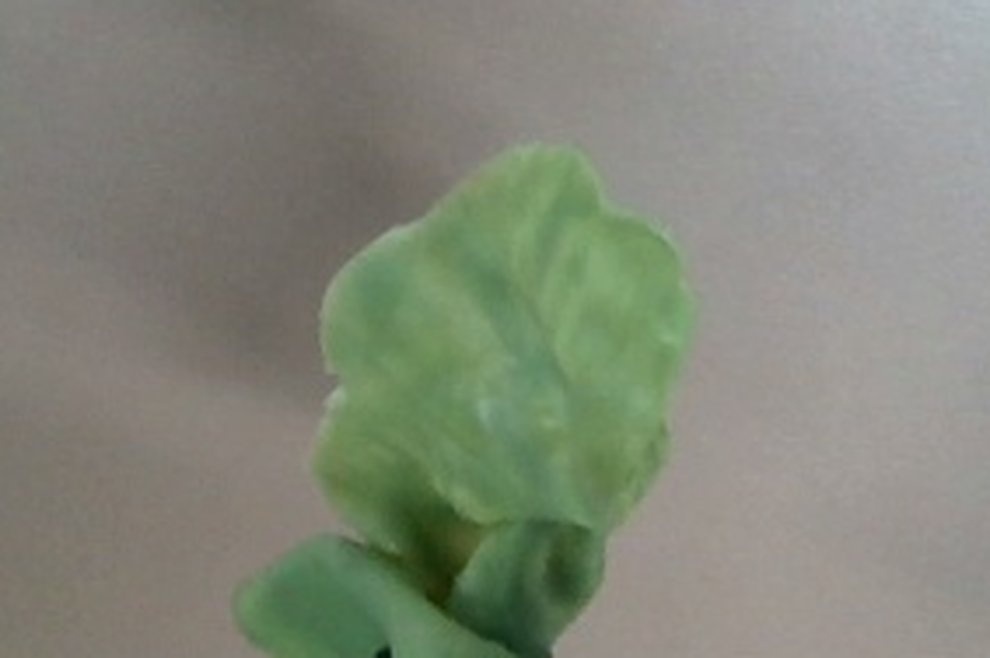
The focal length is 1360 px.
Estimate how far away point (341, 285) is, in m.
0.161
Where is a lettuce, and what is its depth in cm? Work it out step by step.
Pixel: (508, 337)
Edge pixels: (337, 388), (614, 529)
Size in pixels = √((614 − 337)² + (529 − 388)²) = 311 px
Real size ≈ 3.7 cm
Depth = focal length × real size / size in pixels = 1360 × 3.7 / 311 = 16.2 cm
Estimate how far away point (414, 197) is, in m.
0.323
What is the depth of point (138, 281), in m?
0.335
